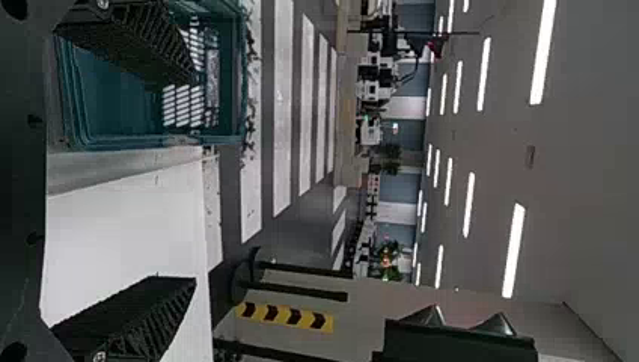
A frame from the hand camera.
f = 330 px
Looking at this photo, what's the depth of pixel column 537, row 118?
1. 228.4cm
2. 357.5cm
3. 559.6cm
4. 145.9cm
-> 2
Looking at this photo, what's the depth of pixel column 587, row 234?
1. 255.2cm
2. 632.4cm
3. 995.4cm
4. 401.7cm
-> 1
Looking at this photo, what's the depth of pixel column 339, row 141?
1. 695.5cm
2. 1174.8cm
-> 1
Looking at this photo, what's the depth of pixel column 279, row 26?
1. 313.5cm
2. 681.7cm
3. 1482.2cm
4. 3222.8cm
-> 1
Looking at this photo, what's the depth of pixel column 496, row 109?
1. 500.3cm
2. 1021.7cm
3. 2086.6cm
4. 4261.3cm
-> 1
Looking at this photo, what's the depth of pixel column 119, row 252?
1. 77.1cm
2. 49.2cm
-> 2
